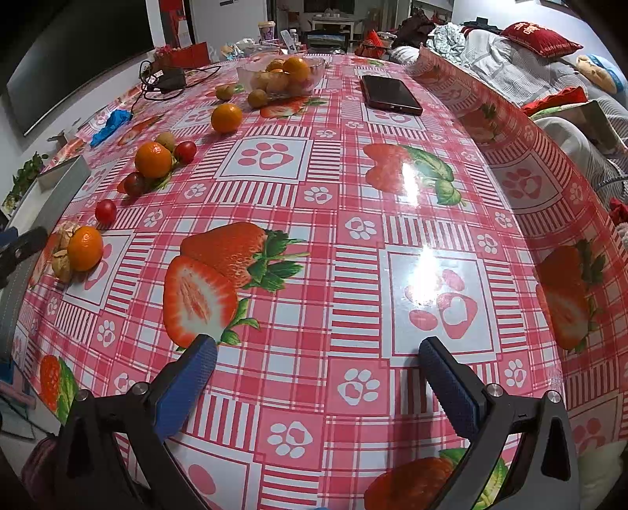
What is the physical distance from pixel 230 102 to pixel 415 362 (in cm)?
37.7

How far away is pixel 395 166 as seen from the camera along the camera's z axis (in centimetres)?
18.6

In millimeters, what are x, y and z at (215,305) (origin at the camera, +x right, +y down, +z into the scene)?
(-55, 20, 122)

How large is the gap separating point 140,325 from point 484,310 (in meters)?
0.207

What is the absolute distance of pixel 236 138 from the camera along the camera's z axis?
0.211 metres

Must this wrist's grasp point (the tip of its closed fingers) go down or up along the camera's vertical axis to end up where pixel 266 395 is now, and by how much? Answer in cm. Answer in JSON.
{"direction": "down", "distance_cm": 2.3}

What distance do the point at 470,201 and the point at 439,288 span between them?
0.097m

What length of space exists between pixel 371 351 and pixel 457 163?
0.202 m

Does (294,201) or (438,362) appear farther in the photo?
(294,201)

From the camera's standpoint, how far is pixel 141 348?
4.17 inches

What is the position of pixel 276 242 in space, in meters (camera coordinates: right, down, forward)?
(-0.024, -0.016, 0.144)

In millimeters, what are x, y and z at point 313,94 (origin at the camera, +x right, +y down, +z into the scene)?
(-5, -245, 277)

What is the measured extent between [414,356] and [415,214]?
0.098 m

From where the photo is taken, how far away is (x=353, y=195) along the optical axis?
16.6cm

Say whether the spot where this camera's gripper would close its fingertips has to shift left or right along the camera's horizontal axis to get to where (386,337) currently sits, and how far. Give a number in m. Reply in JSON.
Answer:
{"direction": "right", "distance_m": 0.034}

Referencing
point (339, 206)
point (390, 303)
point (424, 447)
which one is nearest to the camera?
point (424, 447)

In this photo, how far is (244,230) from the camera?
0.148 metres

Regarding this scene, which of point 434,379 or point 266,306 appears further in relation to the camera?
point 266,306

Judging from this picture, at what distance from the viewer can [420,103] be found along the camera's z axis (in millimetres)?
281

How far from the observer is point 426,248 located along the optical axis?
14.3 cm

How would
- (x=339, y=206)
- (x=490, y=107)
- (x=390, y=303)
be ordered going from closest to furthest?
(x=390, y=303) < (x=339, y=206) < (x=490, y=107)

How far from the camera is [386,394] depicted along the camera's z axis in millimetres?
99

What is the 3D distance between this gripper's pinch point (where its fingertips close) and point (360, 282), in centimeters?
3.7

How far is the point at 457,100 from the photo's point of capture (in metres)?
0.273

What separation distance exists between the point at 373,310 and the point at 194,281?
102 millimetres

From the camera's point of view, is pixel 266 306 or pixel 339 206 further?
pixel 339 206

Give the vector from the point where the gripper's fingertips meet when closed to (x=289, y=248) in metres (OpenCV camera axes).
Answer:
(-0.017, -0.048, 0.013)
